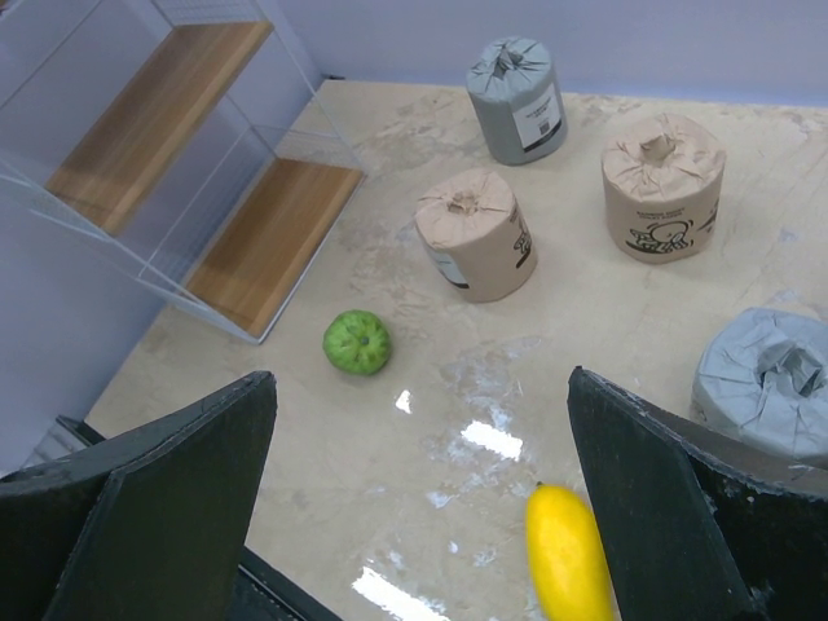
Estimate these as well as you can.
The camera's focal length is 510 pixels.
* **approx. length of the grey roll near column 512, row 80:** 14.5 cm
* **depth at the green fruit near column 357, row 342:** 55.2 cm
* **width of the grey roll near column 512, row 80:** 9.9 cm
* **object width the green fruit near column 357, row 342:** 7.3 cm
* **camera range to the grey roll near column 512, row 80:** 58.0 cm
